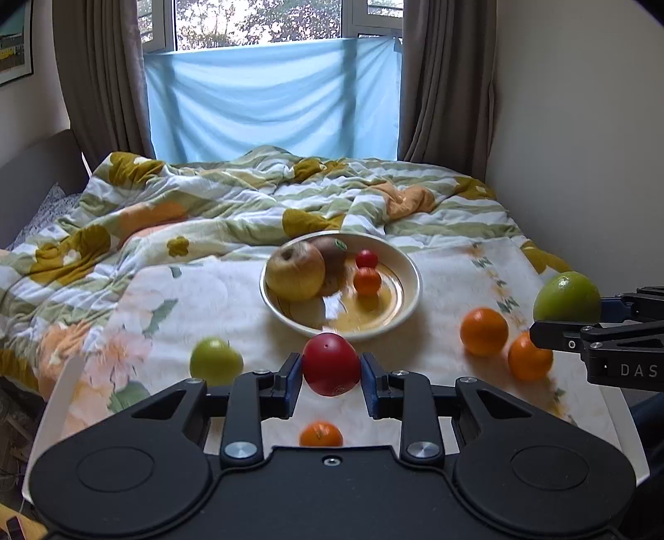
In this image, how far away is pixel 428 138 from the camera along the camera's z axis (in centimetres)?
129.5

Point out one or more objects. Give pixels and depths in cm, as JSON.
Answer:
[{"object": "cream bowl", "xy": [409, 299], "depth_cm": 35.7}, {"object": "small orange", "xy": [321, 434], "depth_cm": 23.1}, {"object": "small red fruit", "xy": [366, 258], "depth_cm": 40.9}, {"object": "yellow apple", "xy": [296, 270], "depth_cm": 33.5}, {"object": "green apple", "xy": [216, 360], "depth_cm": 26.7}, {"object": "kiwi", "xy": [334, 254], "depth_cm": 39.7}]

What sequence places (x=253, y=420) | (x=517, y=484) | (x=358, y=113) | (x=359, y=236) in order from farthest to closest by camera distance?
(x=358, y=113) → (x=359, y=236) → (x=253, y=420) → (x=517, y=484)

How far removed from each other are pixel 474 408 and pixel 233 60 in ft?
5.327

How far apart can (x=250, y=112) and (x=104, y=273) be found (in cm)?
104.8

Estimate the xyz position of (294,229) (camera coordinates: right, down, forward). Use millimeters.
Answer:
(-98, -159, 799)

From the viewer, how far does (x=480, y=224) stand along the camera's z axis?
0.867 meters

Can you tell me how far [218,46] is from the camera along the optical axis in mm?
1078

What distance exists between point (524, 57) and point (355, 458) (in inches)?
54.83

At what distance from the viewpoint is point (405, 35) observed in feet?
3.182

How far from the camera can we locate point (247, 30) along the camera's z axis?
1.046 meters

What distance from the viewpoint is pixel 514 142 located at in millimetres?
1010

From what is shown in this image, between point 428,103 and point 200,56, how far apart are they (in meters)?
1.109

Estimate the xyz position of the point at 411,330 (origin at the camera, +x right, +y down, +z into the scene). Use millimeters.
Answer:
(92, 46, 352)

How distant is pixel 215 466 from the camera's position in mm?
57

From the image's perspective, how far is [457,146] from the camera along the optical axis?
1315 mm

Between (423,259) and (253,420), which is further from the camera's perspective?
(423,259)
